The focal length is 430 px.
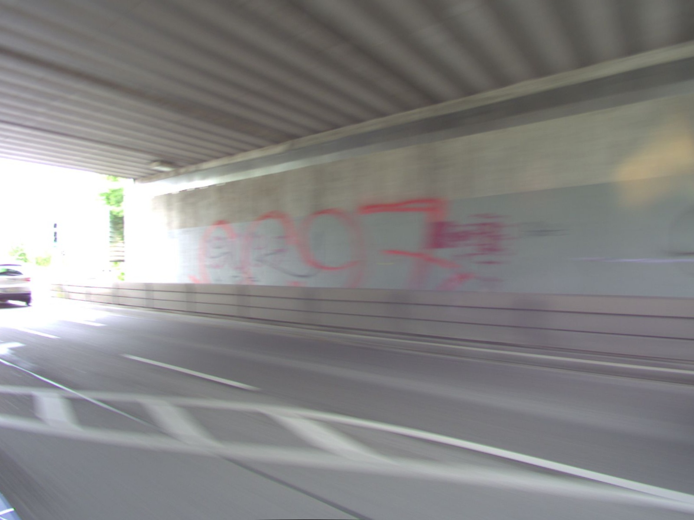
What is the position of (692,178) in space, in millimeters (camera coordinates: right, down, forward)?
(5506, -1267, 7396)

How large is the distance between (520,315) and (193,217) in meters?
12.0

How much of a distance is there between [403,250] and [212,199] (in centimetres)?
747

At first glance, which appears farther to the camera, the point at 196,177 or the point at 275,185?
the point at 196,177

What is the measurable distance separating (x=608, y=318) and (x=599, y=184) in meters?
3.16

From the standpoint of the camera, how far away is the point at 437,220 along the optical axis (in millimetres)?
9815

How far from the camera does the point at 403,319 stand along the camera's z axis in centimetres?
759

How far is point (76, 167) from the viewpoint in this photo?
14962mm

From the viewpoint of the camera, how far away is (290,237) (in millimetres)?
12398

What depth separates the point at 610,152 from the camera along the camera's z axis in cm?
797

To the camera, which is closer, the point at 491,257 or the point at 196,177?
the point at 491,257

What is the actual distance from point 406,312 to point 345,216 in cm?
436

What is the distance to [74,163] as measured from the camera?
14.4 meters

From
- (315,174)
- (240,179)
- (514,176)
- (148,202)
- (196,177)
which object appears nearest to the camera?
(514,176)

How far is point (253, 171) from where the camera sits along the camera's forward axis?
43.5 ft

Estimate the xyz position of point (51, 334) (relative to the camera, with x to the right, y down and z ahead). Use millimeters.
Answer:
(-6500, 1590, 9056)

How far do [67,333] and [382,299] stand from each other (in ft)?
23.5

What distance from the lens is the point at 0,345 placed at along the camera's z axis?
7741mm

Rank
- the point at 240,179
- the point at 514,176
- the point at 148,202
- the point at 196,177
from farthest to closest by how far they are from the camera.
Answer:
the point at 148,202 → the point at 196,177 → the point at 240,179 → the point at 514,176

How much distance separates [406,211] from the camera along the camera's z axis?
10265 millimetres

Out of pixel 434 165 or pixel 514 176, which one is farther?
pixel 434 165

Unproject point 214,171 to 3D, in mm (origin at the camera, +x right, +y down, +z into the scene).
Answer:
(-4553, -2968, 14580)

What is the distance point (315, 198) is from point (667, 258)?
25.1 ft
